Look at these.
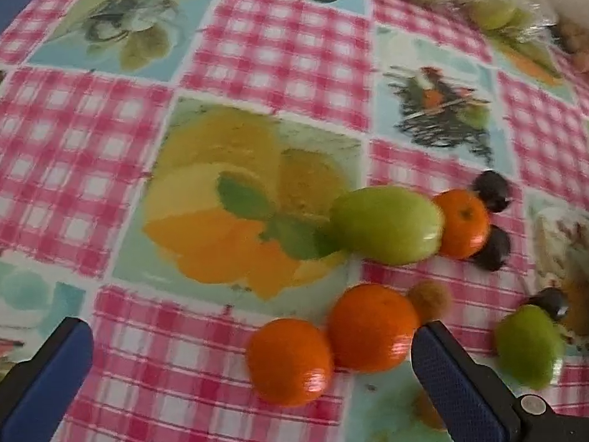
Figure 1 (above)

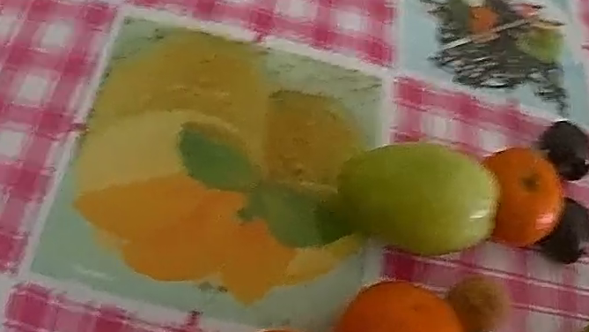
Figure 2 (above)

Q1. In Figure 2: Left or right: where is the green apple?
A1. right

